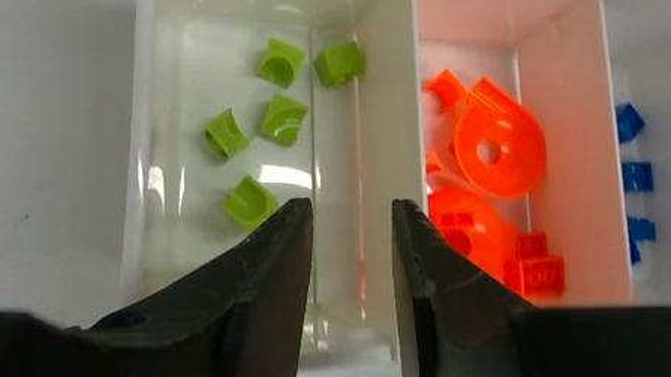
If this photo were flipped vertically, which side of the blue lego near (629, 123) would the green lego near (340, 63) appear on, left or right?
left
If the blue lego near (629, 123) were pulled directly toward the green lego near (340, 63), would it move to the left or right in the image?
left
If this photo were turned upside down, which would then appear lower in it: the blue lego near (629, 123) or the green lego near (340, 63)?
the green lego
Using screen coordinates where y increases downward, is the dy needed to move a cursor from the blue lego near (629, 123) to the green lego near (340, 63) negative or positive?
negative
